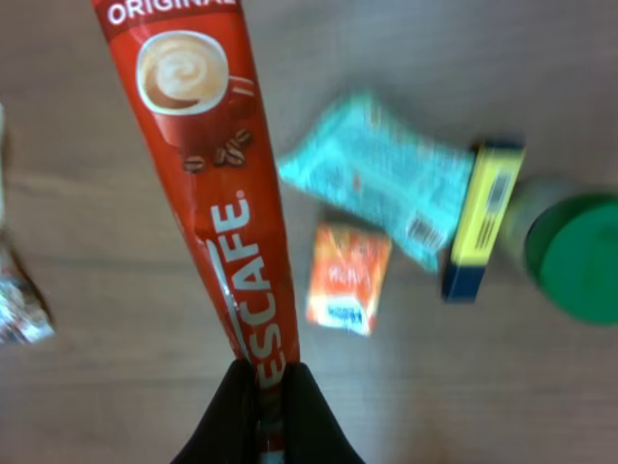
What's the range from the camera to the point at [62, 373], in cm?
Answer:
The camera is separated from the point at [62, 373] by 39.1 cm.
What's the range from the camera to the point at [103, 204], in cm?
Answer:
The camera is separated from the point at [103, 204] by 32.9 cm.
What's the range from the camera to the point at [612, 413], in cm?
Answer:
The camera is separated from the point at [612, 413] by 33.5 cm.
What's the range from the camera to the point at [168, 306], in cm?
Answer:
The camera is separated from the point at [168, 306] by 35.2 cm.
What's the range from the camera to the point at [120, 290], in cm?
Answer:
The camera is separated from the point at [120, 290] by 35.3 cm.
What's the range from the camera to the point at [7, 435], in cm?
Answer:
The camera is separated from the point at [7, 435] by 42.9 cm.
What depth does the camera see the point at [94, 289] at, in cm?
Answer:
The point at [94, 289] is at a depth of 35.6 cm.
